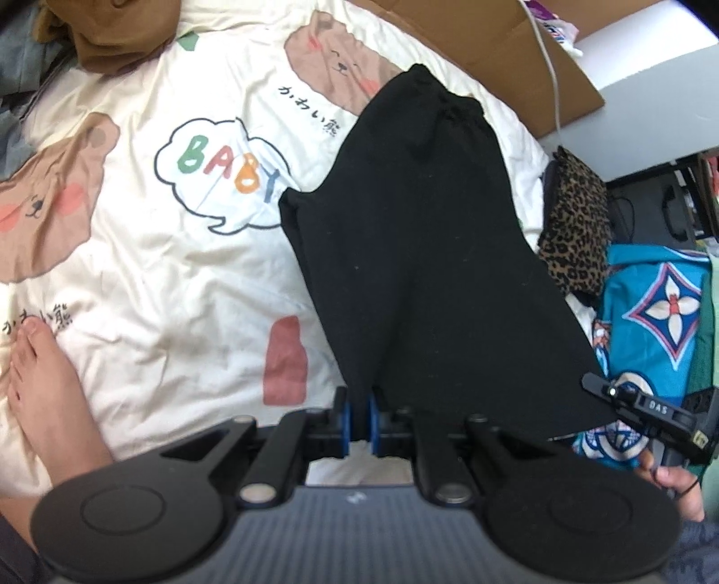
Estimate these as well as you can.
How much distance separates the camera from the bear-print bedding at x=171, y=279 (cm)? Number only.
26.8
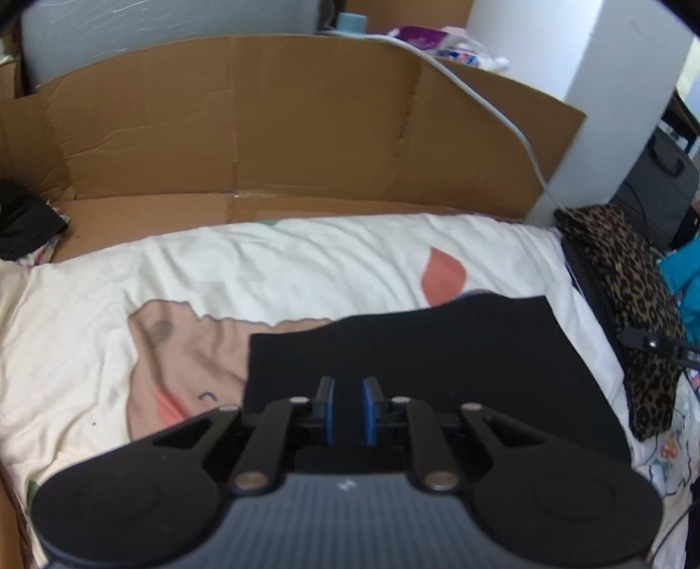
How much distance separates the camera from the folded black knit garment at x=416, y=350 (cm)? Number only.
25.1
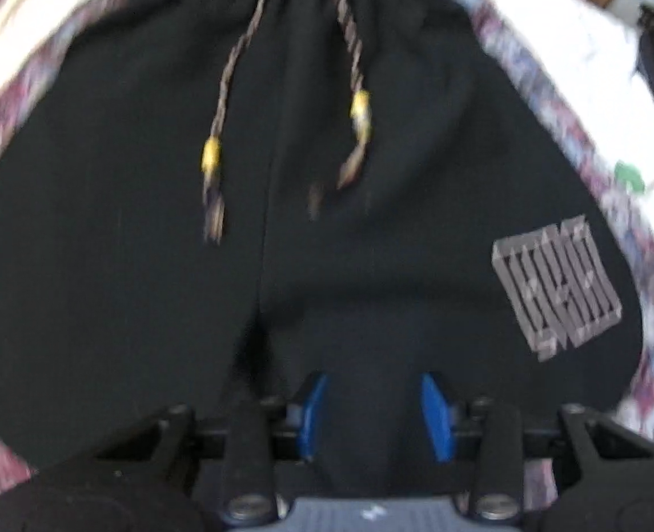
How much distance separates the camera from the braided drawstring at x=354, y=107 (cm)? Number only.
25.6
